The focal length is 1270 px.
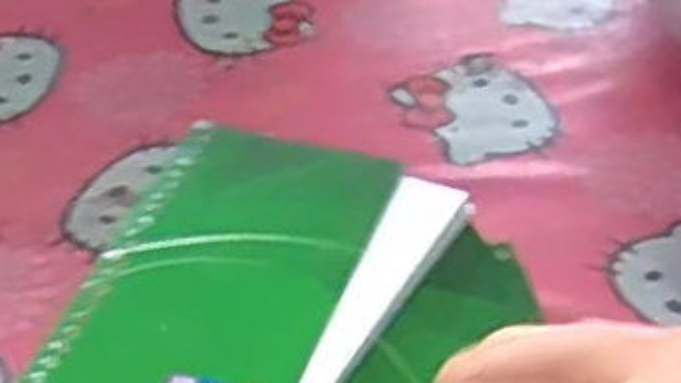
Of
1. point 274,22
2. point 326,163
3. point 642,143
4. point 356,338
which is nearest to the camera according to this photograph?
point 356,338

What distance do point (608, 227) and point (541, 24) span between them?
16.6cm

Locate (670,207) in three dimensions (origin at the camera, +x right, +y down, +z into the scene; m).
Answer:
(0.155, 0.007, 0.590)

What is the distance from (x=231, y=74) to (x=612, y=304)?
252 millimetres

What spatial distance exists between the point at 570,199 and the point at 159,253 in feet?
0.834

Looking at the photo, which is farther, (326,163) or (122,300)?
(326,163)

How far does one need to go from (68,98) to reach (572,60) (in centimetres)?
26.9

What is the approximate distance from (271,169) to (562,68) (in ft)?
0.914

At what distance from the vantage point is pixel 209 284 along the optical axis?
0.404m

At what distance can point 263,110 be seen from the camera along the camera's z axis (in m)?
0.663

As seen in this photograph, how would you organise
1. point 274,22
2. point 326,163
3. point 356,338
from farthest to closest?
point 274,22, point 326,163, point 356,338

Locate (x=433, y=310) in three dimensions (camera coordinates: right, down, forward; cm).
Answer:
(2.9, 3.8, 39.7)

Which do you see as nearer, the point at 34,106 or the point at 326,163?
the point at 326,163

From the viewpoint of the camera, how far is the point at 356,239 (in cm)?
41.4

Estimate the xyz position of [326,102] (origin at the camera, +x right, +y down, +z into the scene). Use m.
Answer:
(-0.007, -0.047, 0.667)

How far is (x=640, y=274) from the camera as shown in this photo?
561mm

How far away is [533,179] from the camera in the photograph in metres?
0.613

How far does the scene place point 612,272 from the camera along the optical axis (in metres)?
0.562

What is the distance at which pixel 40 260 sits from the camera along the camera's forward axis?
57.6 cm

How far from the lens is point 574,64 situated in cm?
67.7

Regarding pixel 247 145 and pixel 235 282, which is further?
pixel 247 145

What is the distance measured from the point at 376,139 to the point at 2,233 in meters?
0.187

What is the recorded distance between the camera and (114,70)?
2.259 feet
